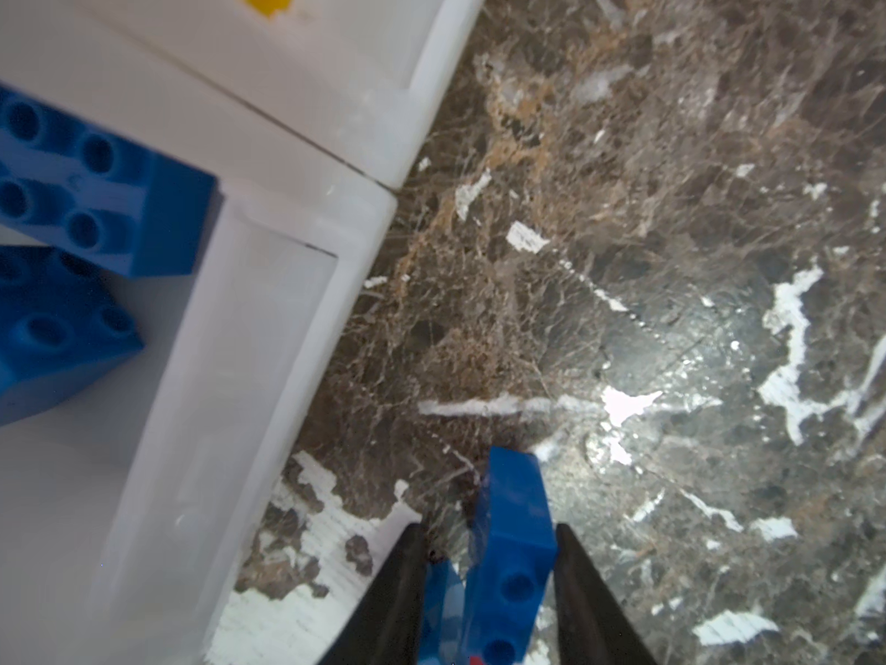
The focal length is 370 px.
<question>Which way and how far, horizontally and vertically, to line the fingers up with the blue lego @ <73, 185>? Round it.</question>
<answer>0.09m to the left and 0.08m up</answer>
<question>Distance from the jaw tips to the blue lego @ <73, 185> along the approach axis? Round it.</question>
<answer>0.03m</answer>
